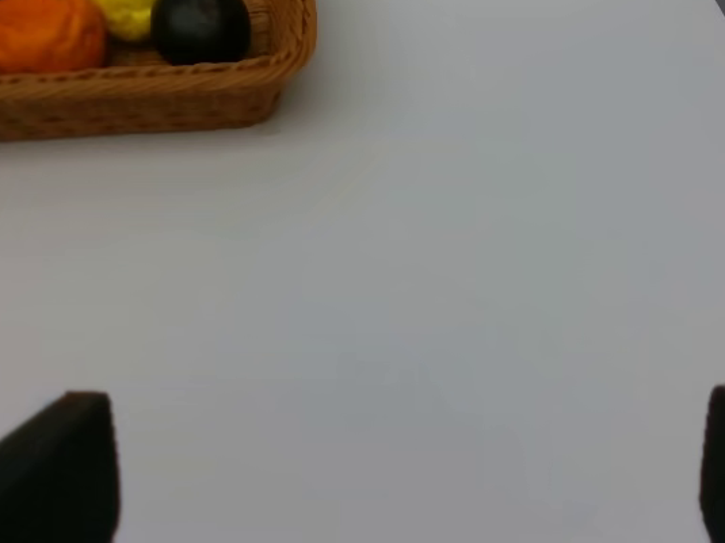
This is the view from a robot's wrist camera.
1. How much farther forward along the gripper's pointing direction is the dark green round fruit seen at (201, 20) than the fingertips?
42.2 cm
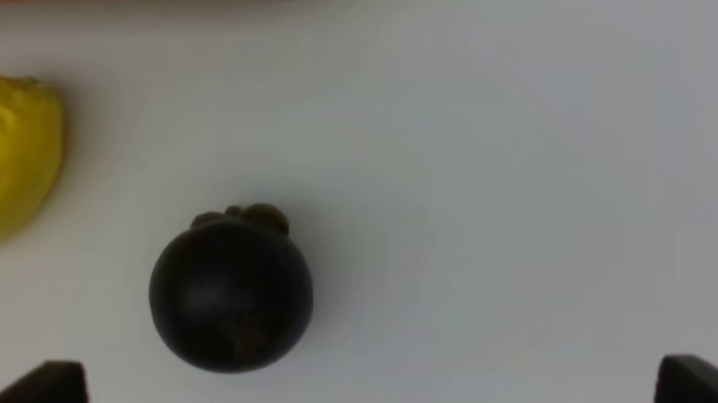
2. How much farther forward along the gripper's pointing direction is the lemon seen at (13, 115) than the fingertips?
18.5 cm
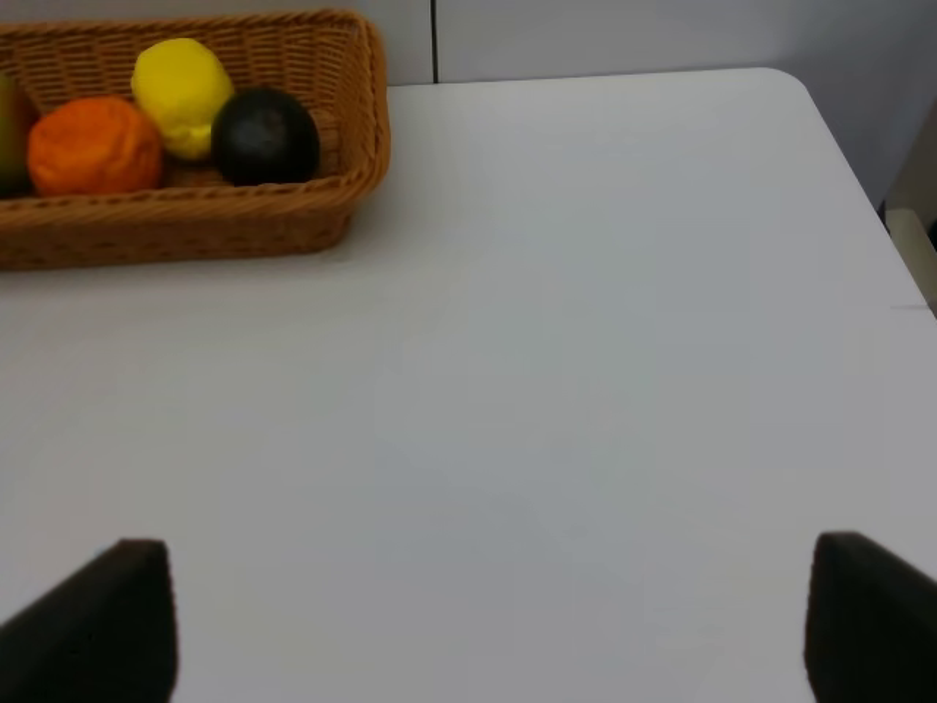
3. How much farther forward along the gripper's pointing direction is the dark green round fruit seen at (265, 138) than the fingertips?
42.2 cm
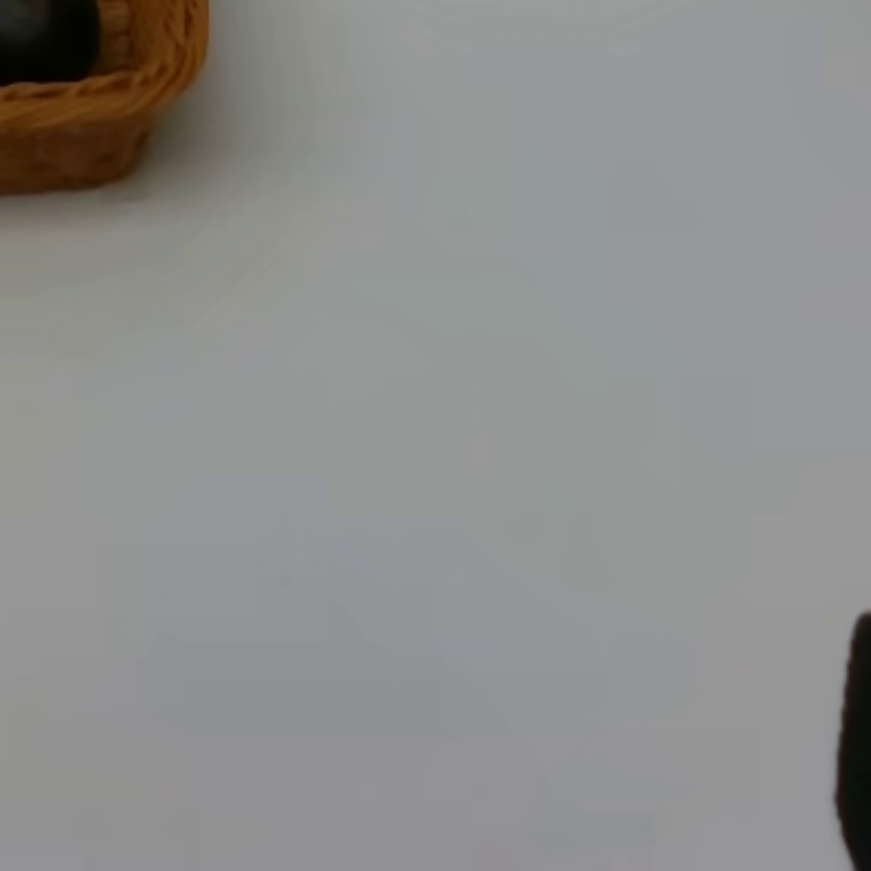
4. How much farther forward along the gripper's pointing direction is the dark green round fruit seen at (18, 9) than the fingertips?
42.3 cm
